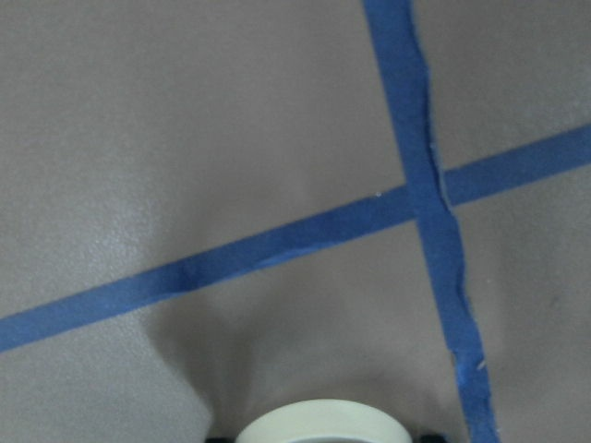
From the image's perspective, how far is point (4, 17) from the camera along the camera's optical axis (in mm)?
104

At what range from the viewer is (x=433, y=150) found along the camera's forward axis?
122mm

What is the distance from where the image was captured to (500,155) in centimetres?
12.2

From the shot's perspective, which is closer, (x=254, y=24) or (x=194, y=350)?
(x=254, y=24)

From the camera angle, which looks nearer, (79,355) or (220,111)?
(220,111)

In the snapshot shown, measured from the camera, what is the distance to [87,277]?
134 millimetres

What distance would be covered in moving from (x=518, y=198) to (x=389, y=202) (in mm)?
38

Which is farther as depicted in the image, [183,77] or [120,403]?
[120,403]

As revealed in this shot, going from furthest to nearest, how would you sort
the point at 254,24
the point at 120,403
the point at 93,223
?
the point at 120,403, the point at 93,223, the point at 254,24

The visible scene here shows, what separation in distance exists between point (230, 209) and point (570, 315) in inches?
4.67

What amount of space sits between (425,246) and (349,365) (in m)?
0.051

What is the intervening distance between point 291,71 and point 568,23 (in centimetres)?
7.2

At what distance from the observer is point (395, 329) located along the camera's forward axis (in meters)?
0.145

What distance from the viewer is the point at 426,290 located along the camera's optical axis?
140mm

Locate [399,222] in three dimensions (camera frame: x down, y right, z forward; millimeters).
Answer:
(0, 31, 129)

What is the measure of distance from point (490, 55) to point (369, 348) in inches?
3.84

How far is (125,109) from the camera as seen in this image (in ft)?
0.374

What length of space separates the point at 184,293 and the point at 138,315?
18 mm

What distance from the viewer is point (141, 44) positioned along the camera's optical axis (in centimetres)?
10.8

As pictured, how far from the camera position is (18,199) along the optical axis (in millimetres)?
123

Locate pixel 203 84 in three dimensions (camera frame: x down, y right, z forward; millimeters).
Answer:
(-36, -24, 112)

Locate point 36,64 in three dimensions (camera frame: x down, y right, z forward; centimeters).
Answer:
(-4.1, -6.6, 10.9)

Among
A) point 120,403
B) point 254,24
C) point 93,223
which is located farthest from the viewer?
point 120,403
